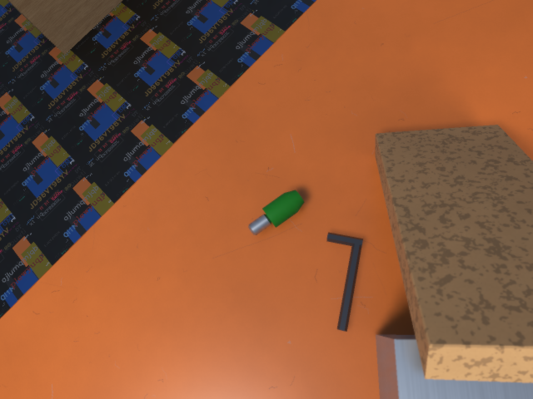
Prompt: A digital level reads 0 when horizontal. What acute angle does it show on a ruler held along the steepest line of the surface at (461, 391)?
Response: approximately 0 degrees

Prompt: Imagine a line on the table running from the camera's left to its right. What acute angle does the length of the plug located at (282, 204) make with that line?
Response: approximately 34 degrees

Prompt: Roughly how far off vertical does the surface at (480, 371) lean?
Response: approximately 40 degrees

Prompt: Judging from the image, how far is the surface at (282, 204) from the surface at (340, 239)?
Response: approximately 41 mm

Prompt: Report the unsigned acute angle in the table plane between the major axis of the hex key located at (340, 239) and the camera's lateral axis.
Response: approximately 76 degrees

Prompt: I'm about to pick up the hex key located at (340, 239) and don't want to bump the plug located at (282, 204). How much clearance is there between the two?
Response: approximately 23 mm

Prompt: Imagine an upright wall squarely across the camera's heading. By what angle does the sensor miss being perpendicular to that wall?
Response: approximately 21 degrees

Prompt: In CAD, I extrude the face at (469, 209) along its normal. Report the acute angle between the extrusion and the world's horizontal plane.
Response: approximately 50 degrees

